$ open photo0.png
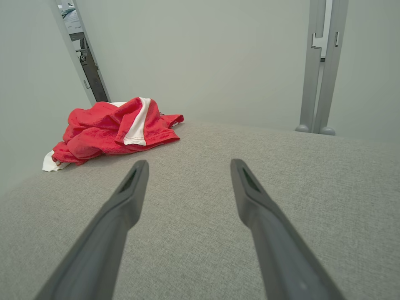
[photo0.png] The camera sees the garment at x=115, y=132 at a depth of 40cm.
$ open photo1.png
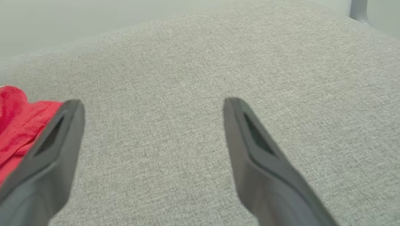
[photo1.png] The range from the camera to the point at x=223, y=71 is 34cm.
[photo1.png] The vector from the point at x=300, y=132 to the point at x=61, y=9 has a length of 61cm.
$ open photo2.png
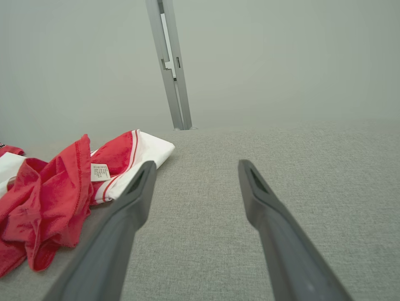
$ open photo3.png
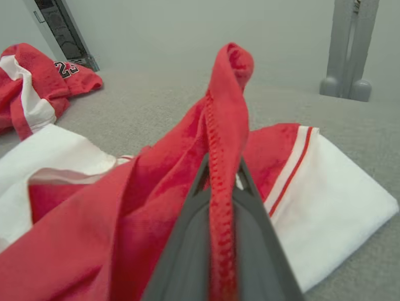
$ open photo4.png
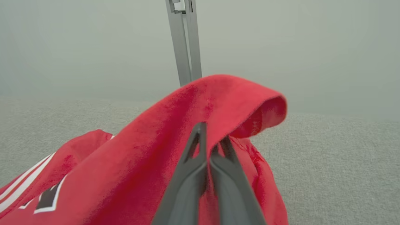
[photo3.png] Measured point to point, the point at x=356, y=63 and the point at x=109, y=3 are 77cm apart.
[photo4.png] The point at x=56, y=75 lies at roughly 84cm from the camera.
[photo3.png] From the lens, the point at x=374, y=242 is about 16cm away.
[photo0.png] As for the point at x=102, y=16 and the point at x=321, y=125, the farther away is the point at x=102, y=16.
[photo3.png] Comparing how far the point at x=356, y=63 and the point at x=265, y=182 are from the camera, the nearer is the point at x=265, y=182.
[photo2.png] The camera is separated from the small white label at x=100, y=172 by 29cm.
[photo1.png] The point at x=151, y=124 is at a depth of 29cm.
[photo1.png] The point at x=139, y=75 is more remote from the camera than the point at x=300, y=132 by 7cm.
